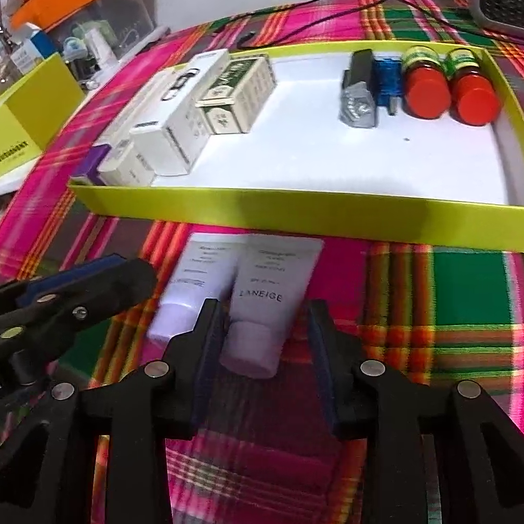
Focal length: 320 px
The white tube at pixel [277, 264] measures 1.1 in across.
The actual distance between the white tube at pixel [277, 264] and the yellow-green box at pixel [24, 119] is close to 15.8 in.
